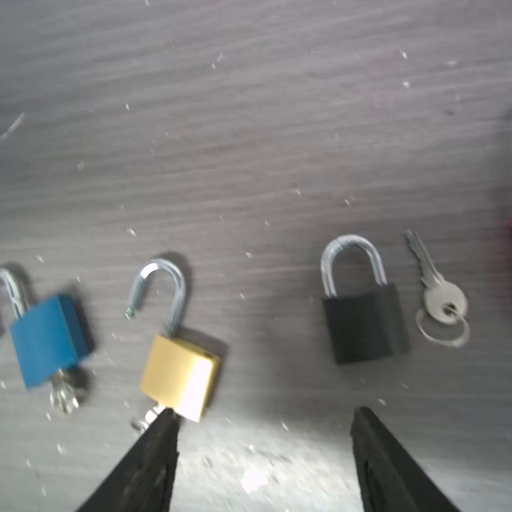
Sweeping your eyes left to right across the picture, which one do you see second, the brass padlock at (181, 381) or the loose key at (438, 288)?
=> The loose key
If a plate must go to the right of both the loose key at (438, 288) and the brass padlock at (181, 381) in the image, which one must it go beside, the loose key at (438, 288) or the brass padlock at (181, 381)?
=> The loose key
